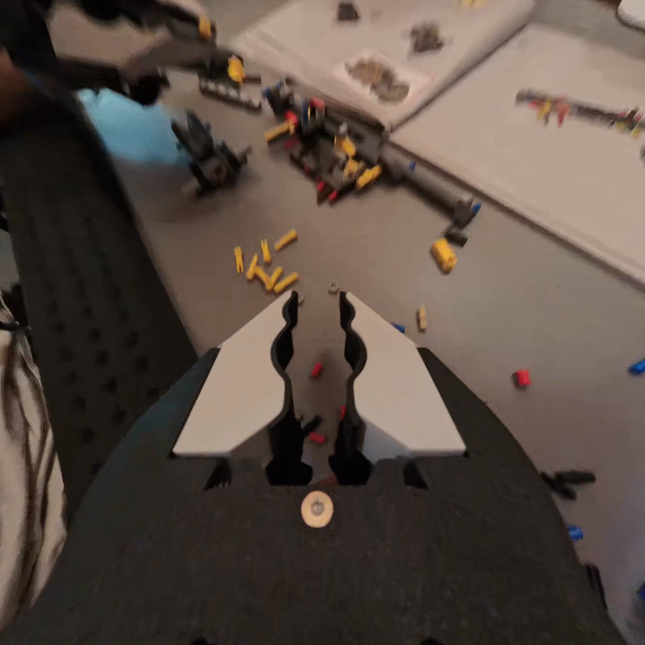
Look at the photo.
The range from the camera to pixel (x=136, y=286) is 8 inches.
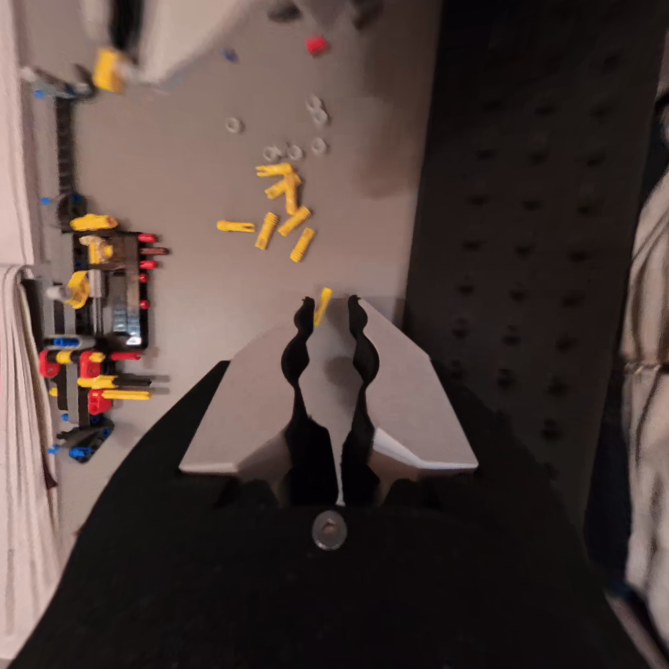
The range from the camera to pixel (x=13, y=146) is 7 inches.
